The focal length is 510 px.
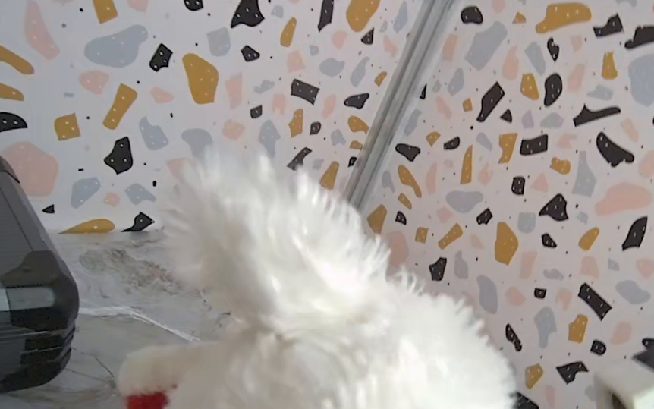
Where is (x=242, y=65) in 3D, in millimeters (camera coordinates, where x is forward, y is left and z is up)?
(705, 98, 153)

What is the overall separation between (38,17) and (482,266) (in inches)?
24.35

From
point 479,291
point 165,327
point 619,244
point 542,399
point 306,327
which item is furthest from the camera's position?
point 479,291

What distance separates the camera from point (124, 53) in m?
0.61

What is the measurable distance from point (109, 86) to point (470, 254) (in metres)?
0.54

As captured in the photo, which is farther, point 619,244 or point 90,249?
point 619,244

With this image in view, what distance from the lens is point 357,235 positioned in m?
0.09

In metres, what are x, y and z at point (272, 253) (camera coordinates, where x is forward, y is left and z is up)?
(0.085, 0.008, -0.008)

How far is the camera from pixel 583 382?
68.4 centimetres

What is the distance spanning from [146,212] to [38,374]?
1.018 feet

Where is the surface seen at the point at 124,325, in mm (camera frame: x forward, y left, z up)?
(542, 199, -118)

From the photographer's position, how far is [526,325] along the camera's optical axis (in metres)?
0.75

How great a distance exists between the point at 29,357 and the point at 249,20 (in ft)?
1.41

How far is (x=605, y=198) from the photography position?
27.19 inches

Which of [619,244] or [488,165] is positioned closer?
[619,244]

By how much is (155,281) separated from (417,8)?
54.1 cm

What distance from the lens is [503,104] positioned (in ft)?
2.61

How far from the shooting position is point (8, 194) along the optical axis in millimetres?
489

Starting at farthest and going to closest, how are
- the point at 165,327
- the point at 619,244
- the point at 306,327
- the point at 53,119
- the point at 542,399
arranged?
the point at 542,399 > the point at 619,244 > the point at 53,119 > the point at 165,327 > the point at 306,327

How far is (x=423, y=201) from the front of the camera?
0.88 m

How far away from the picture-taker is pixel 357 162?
0.93m

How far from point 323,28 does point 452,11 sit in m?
0.23

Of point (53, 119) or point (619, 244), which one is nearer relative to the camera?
point (53, 119)
